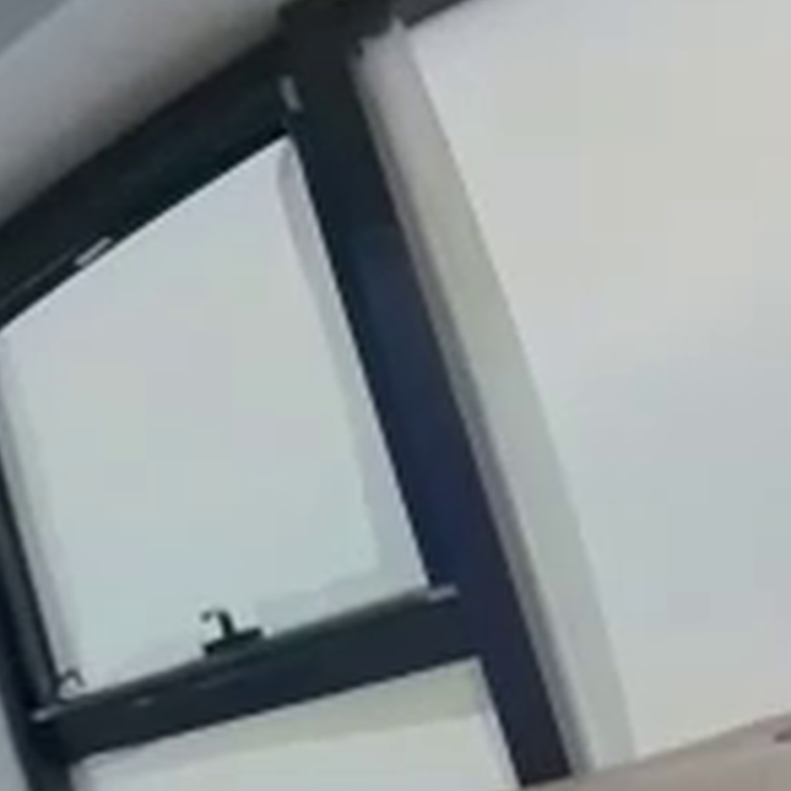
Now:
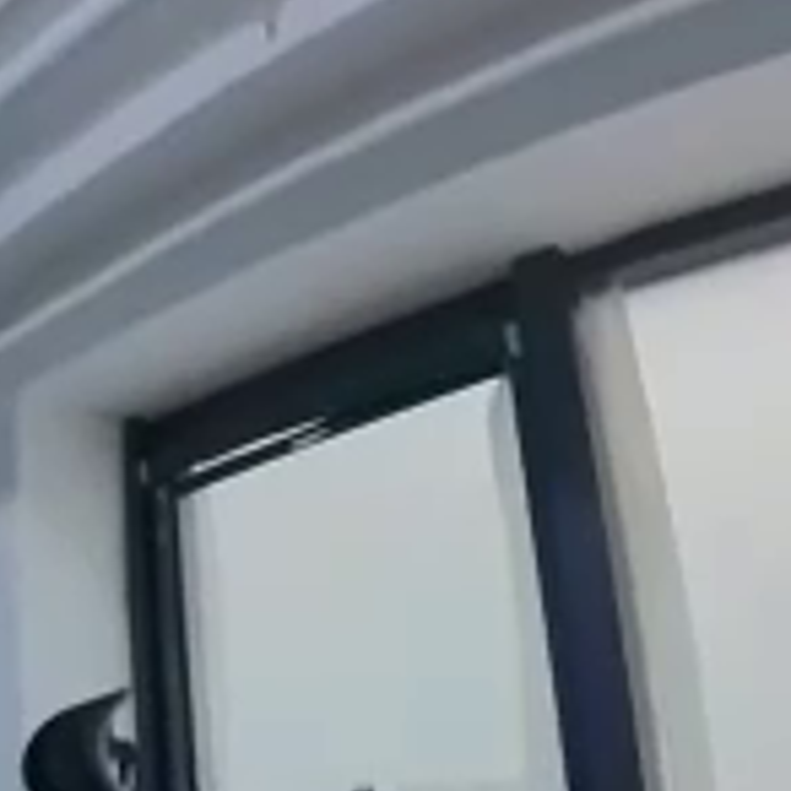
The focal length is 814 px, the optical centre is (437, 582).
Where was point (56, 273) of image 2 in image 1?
out of view
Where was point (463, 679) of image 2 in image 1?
[298, 475]
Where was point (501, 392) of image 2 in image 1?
[286, 155]
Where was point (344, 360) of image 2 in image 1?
[119, 161]
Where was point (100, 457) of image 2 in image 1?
out of view
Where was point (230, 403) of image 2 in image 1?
[11, 238]
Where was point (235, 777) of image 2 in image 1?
[85, 634]
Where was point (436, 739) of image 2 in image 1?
[282, 544]
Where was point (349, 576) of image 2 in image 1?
[163, 392]
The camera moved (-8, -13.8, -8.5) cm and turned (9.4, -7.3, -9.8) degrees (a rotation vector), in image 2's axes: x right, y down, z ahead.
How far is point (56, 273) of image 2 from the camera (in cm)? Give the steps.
Match in image 1: out of view, so can't triangulate
Depth by eye ≈ 142.2 cm
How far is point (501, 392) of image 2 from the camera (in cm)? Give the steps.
Match in image 1: (286, 155)
Lens distortion: too large to triangulate
Depth by eye ≈ 129.1 cm
